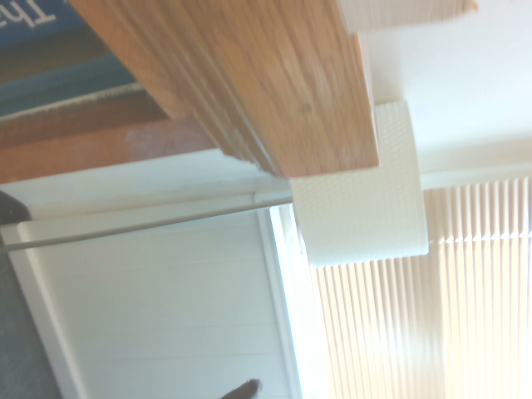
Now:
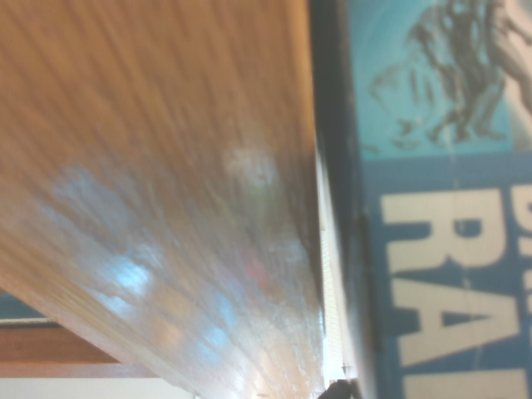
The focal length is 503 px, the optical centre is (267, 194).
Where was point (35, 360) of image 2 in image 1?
[90, 133]
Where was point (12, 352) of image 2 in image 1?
[68, 130]
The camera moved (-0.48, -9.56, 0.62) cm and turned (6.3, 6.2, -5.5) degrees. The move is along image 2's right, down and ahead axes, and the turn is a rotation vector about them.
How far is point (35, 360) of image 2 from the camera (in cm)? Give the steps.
Match in image 1: (90, 133)
Lens distortion: small
Corrected for the turn = (90, 133) rotated by (-6.3, -6.2, 5.5) degrees = (33, 167)
Parallax in y = 167 - 360 = -193 px
Pixels from centre = 167 - 194 = -27 px
Depth = (focal length * move down - pixels from centre * move ahead) / parallax = (503 * (-9.56) - (-27) * 0.62) / (-193) = (-4808.68 - (-16.74)) / (-193) = -4791.94 / (-193) = 24.8 cm
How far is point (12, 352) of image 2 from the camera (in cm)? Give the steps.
Match in image 1: (68, 130)
Lens distortion: small
Corrected for the turn = (68, 130) rotated by (-6.3, -6.2, 5.5) degrees = (9, 162)
Parallax in y = 162 - 352 = -190 px
Pixels from centre = 162 - 194 = -32 px
Depth = (focal length * move down - pixels from centre * move ahead) / parallax = (503 * (-9.56) - (-32) * 0.62) / (-190) = (-4808.68 - (-19.84)) / (-190) = -4788.84 / (-190) = 25.2 cm
